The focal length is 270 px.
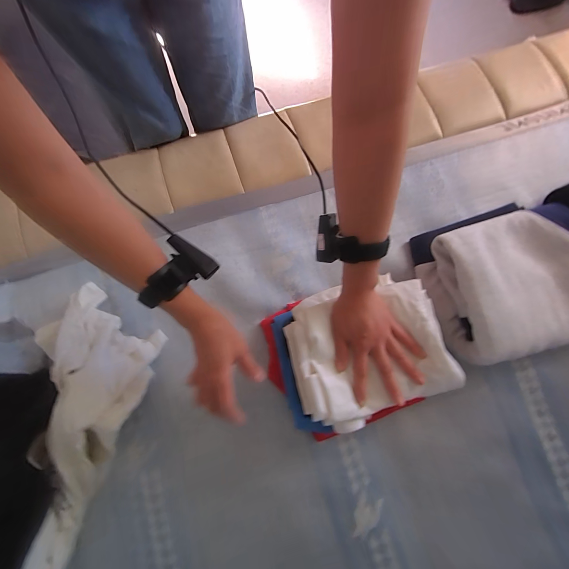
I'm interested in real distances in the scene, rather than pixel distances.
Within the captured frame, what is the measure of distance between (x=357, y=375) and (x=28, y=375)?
54.6 centimetres

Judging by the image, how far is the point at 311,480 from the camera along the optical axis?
461 millimetres

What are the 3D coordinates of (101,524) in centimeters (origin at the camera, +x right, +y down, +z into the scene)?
(-29.7, 38.7, 43.6)

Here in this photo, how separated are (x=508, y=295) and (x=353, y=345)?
25.6 cm

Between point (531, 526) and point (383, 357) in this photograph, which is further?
point (531, 526)

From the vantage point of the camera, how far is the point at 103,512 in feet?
1.442

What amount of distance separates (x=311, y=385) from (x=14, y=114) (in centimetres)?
41.9

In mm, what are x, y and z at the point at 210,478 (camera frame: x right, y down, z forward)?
(-127, 332, 462)

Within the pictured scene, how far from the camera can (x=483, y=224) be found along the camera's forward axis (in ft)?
1.490

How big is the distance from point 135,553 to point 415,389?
1.707 ft

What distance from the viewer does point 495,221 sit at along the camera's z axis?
458 millimetres

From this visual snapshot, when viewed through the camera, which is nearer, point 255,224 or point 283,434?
point 283,434

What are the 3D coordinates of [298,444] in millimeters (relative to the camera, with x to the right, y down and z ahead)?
(25, 283, 476)

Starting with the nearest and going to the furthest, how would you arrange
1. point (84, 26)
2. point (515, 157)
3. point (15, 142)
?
point (15, 142) → point (84, 26) → point (515, 157)

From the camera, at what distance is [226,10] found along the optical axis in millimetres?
430

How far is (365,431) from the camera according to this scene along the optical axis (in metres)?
0.479

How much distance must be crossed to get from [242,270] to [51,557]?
0.519 m

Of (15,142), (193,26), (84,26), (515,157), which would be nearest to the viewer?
(15,142)

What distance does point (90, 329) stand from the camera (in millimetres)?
469

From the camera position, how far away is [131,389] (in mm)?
440

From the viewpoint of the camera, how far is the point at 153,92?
19.61 inches

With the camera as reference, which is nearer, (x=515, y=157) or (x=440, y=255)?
(x=440, y=255)

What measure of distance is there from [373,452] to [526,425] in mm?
274
